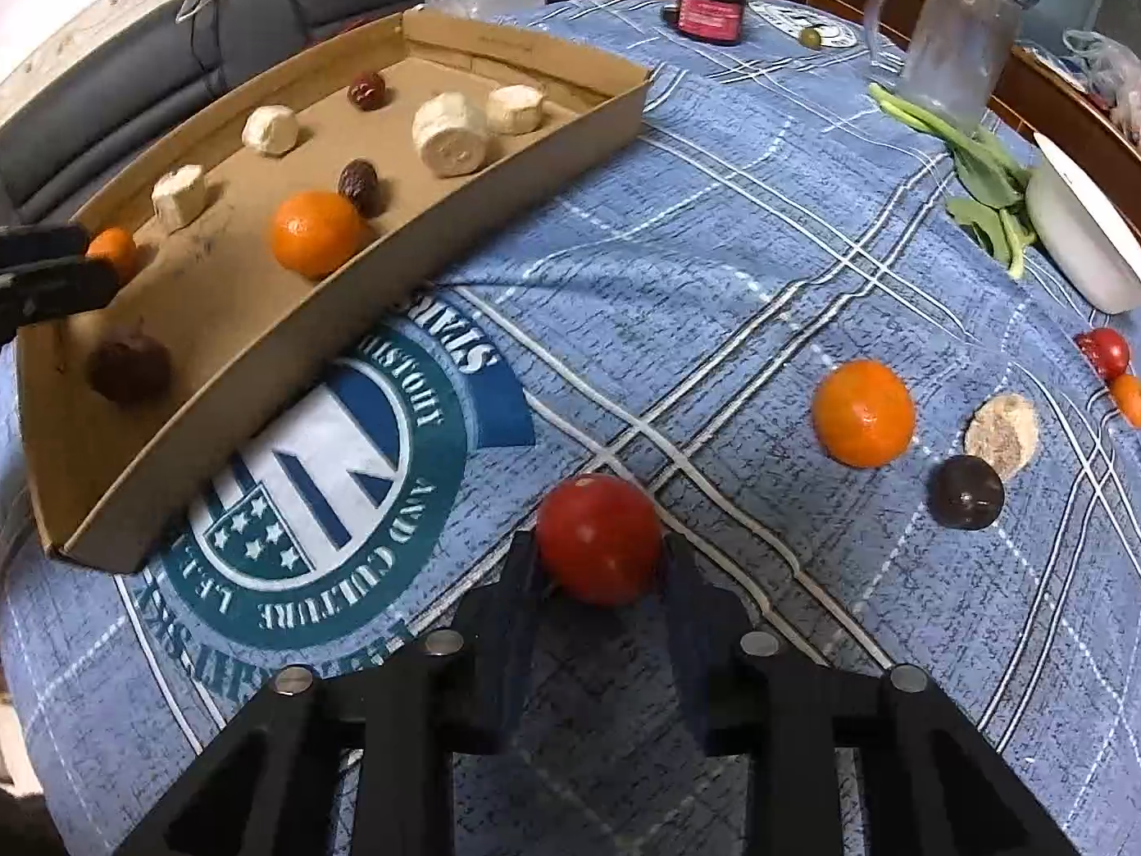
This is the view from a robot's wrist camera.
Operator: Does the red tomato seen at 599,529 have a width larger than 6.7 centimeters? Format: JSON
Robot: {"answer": false}
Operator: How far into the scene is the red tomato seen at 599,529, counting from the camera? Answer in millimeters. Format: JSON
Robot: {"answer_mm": 107}
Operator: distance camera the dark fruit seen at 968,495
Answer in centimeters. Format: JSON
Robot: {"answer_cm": 12.4}
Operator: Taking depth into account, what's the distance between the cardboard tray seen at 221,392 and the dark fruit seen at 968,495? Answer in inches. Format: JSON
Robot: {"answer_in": 8.9}
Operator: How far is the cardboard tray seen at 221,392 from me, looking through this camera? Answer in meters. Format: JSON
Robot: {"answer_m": 0.114}
